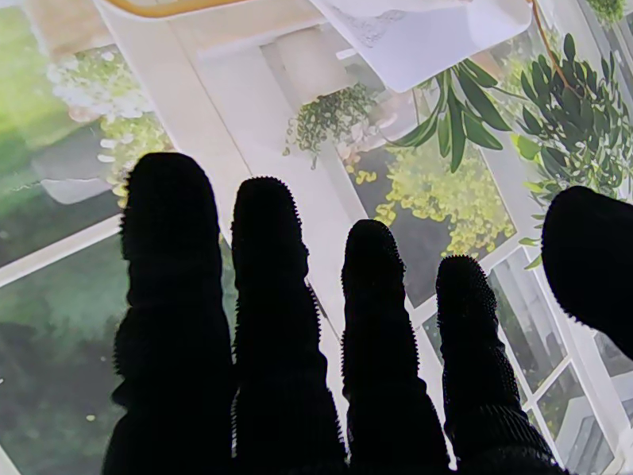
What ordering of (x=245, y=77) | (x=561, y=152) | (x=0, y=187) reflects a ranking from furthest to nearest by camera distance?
(x=561, y=152)
(x=245, y=77)
(x=0, y=187)

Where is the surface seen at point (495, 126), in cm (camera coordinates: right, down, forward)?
(22.4, -13.9, 51.6)

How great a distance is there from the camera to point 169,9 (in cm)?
39.3

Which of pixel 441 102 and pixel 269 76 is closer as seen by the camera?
pixel 269 76

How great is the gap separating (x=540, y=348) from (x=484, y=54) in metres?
0.38

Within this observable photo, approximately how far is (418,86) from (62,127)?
34.5cm

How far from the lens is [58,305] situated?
0.37 m

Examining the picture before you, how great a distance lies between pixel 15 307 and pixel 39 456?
119 millimetres

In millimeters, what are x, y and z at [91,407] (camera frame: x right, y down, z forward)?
(-177, 135, 376)

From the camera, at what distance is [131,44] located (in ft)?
1.26

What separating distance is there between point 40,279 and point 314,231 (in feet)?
0.74

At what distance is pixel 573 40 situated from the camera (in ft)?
2.04

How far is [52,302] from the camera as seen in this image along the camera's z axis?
14.42 inches

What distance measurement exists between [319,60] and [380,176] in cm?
13.4

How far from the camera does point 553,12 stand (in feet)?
2.00

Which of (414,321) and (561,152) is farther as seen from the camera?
(561,152)

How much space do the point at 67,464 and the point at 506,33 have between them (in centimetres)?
66.0

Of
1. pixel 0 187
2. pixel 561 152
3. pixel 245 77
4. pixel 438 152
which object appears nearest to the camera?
pixel 0 187

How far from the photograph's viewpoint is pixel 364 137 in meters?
0.45

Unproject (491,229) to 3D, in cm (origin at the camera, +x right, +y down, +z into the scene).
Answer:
(21.0, -0.9, 50.2)

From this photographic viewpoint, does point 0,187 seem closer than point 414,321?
Yes

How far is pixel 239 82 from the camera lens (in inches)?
16.15

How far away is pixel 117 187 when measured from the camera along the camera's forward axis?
1.242 ft
